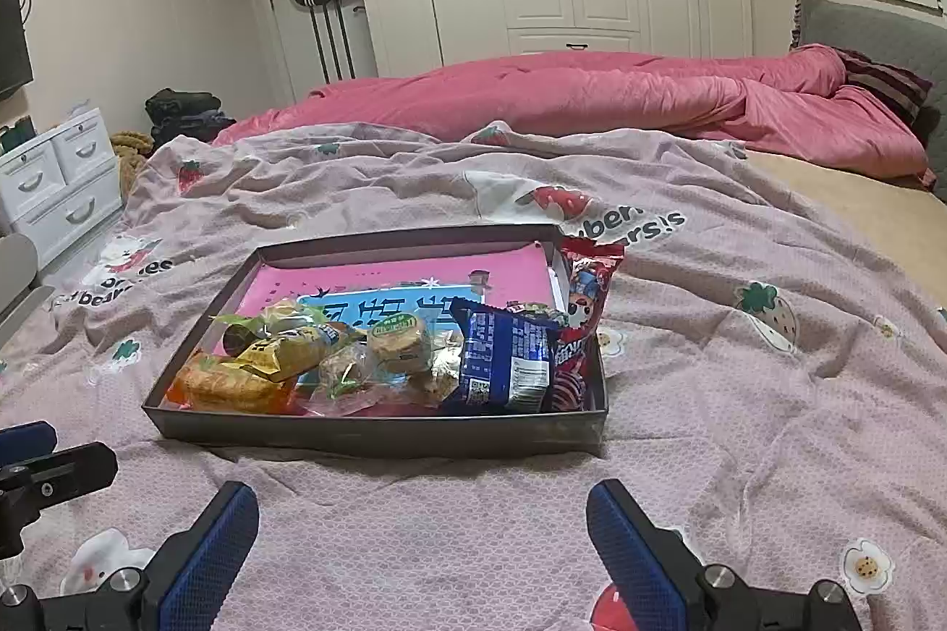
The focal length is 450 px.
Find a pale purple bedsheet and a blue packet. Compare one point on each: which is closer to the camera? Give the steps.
Pale purple bedsheet: at (464, 578), depth ≈ 19.0 cm
Blue packet: at (508, 349), depth ≈ 23.6 cm
Comparison: 19.0 < 23.6
Closer: pale purple bedsheet
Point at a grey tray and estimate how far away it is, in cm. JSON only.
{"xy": [512, 435], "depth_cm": 23.0}
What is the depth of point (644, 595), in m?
0.073
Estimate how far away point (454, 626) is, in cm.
17.2
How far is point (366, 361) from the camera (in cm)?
25.9
